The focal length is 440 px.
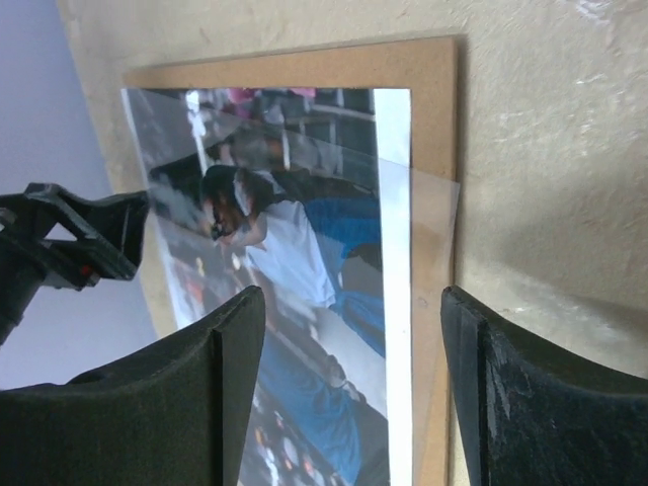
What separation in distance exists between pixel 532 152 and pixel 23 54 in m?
0.526

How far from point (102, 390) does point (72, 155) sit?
0.522 metres

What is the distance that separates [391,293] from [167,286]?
311 millimetres

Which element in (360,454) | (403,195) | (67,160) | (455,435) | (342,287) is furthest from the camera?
(67,160)

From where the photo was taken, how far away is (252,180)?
253mm

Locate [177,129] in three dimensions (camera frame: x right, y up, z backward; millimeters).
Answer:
(-99, 77, -307)

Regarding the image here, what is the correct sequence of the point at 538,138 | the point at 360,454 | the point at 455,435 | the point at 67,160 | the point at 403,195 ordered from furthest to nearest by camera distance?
the point at 67,160 > the point at 360,454 > the point at 455,435 > the point at 403,195 > the point at 538,138

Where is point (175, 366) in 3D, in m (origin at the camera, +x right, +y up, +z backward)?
(-0.027, -0.023, -0.082)

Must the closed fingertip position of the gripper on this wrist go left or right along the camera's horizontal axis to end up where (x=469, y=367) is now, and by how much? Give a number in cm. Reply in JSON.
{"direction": "right", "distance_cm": 2.8}

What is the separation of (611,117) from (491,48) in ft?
0.133

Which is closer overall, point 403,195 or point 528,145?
point 528,145

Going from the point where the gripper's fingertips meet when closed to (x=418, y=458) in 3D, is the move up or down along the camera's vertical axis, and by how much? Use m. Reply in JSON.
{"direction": "down", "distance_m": 0.091}

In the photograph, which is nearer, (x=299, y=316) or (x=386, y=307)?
(x=386, y=307)

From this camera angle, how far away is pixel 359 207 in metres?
0.191

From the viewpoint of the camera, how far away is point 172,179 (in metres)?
0.341

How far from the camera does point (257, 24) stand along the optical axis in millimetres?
210

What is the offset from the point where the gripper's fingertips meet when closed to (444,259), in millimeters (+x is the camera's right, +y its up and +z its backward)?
(36, 11, -14)

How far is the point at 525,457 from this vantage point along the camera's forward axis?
0.241 ft

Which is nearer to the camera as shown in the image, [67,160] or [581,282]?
[581,282]

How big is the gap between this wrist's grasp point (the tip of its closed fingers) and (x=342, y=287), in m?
0.070

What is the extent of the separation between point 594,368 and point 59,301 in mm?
571

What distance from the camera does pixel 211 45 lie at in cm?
24.8

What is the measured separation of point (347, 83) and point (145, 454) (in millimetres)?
148

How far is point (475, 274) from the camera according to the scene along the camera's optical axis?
157 millimetres

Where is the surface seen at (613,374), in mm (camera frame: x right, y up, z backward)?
(51, -23, -73)

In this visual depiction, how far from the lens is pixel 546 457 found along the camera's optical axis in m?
0.066

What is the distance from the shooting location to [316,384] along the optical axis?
273 millimetres
